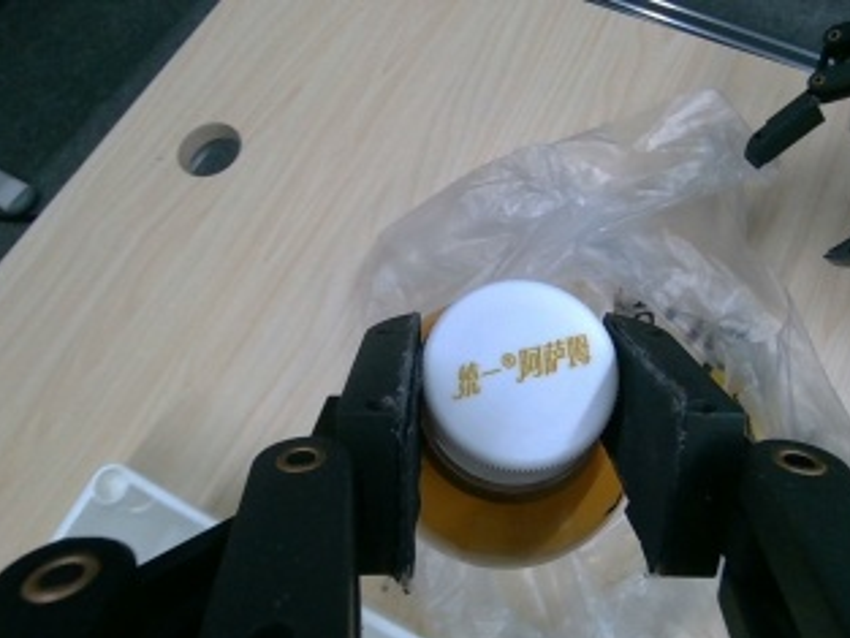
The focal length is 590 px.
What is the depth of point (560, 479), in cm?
9.6
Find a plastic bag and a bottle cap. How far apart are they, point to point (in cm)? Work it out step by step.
Plastic bag: pixel (604, 213), depth: about 35.6 cm
Bottle cap: pixel (520, 362), depth: about 9.2 cm
Offset in the image plane: about 10.7 cm
Depth offset = 35.6 - 9.2 = 26.4 cm
Straight-line distance = sqrt(offset in the image plane^2 + depth offset^2) = sqrt(10.7^2 + 26.4^2) = 28.5 cm
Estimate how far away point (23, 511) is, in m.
0.36
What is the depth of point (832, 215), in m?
0.39
